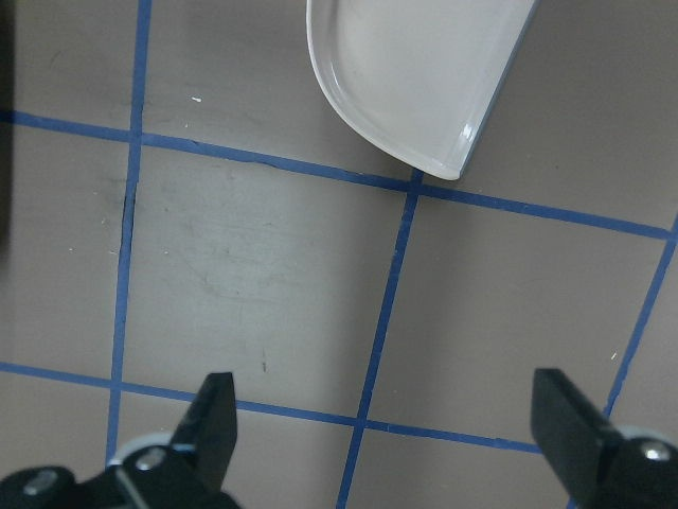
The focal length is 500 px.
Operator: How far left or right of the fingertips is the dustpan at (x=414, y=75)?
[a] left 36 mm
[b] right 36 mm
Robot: b
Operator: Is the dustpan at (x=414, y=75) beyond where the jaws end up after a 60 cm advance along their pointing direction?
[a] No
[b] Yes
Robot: a
